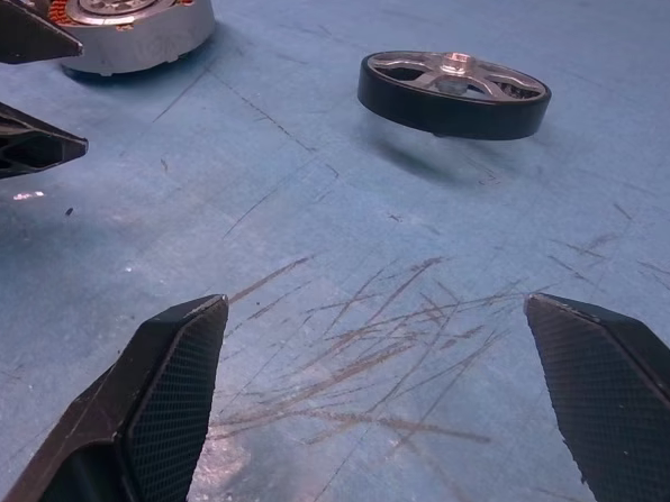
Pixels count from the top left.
Find the distance between point <442, 400> and the camera. Tell me briefly.
About 13.6 centimeters.
Along the viewing direction, how far away is point <257, 494>? Tell me briefly.
It's about 12.0 centimeters away.
Farther one, point <429, 127> or point <428, 149>? Tell me briefly.
Looks like point <428, 149>.
Guess how far point <257, 9> is from the lens. Tell me briefly.
That's 29.9 centimeters.
